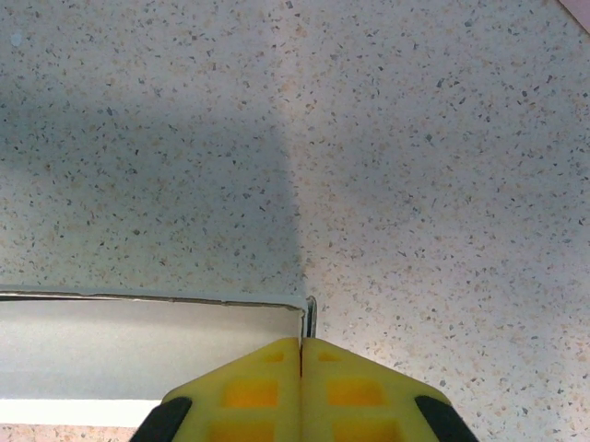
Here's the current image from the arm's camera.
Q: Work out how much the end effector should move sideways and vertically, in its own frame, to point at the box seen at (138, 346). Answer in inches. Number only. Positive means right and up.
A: [-3.9, -3.6]
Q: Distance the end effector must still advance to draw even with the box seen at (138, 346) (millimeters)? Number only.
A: 95
